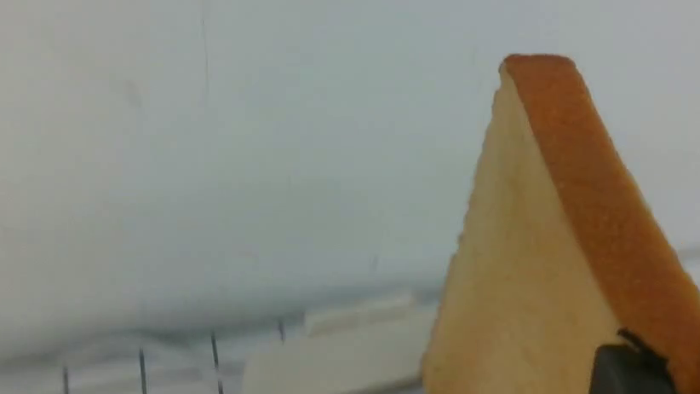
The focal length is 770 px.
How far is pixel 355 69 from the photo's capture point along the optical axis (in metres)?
0.402

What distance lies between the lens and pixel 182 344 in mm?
482

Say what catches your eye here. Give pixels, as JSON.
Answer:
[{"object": "bread machine", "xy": [334, 367]}]

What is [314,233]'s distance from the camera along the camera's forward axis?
1.568ft

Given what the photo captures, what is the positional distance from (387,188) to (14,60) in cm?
21.4

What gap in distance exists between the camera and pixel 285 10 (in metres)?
0.368

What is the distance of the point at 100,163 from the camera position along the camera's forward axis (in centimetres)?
41.0

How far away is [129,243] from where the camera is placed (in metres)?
0.453

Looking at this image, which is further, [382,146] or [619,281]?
[382,146]

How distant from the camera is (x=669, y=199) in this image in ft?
1.752

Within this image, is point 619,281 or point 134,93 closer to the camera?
point 619,281

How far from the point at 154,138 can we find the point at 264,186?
0.070m

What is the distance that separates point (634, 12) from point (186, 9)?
23.8 centimetres

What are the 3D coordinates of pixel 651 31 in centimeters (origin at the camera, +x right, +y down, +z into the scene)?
(16.8, -9.3, 42.8)

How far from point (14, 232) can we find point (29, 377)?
9.0 centimetres

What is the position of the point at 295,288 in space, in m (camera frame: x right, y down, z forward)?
(-0.036, 0.060, 0.506)

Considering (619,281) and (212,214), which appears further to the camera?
(212,214)

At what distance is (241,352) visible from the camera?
0.483 meters
